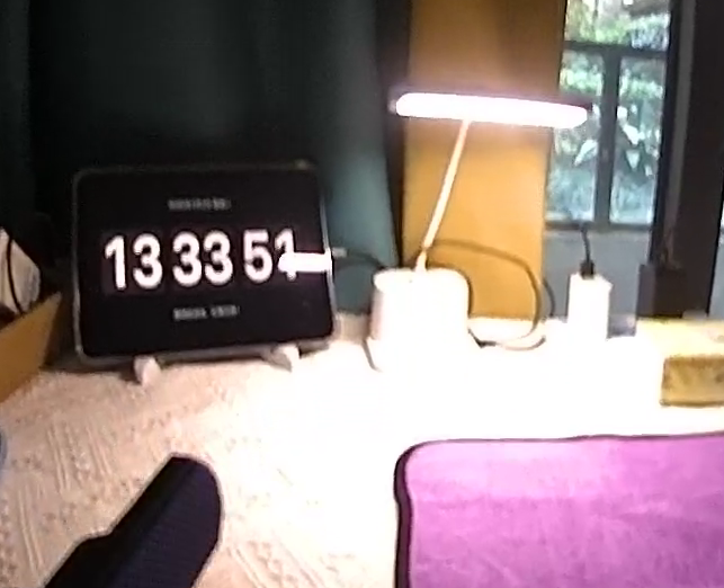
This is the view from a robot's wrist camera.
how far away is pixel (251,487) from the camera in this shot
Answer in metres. 0.449 m
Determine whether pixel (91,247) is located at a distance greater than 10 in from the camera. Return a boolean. true
